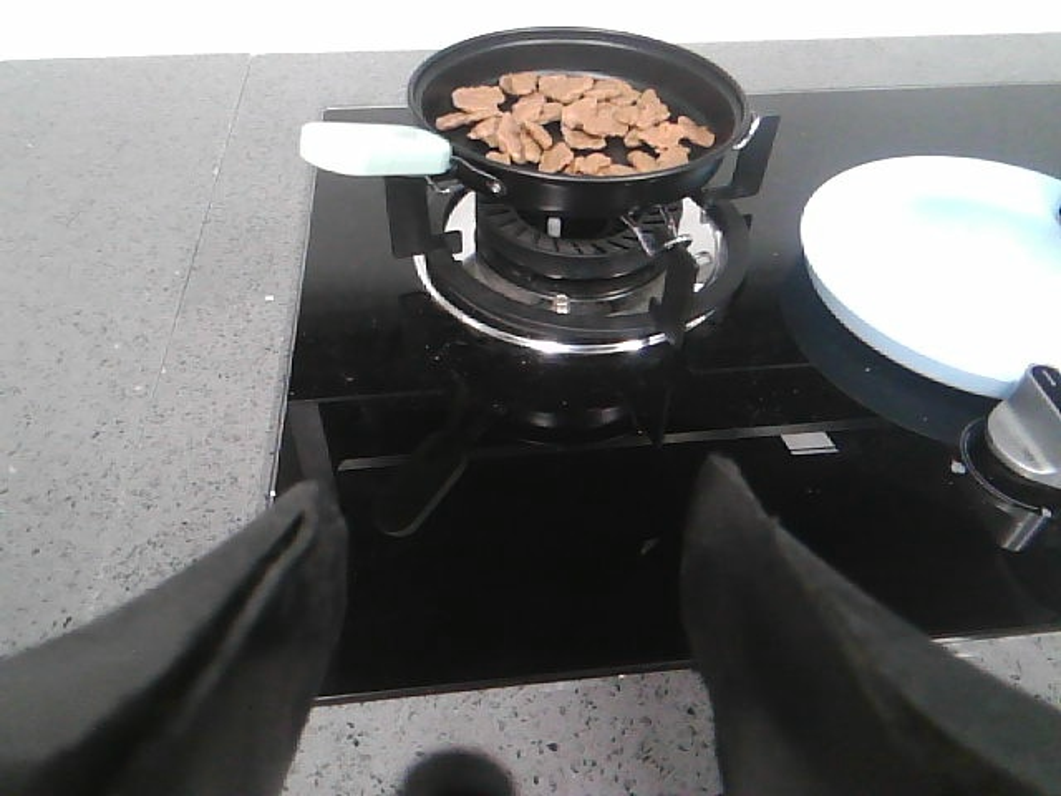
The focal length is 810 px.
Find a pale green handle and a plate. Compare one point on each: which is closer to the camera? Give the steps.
Pale green handle: pixel (343, 148), depth ≈ 29.1 cm
Plate: pixel (934, 249), depth ≈ 45.6 cm
Compare the depths: 29.1 < 45.6
Answer: pale green handle
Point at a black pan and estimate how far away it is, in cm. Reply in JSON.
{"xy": [698, 92], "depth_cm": 42.9}
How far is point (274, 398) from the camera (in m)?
0.376
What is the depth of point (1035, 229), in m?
0.460
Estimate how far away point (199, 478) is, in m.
0.342
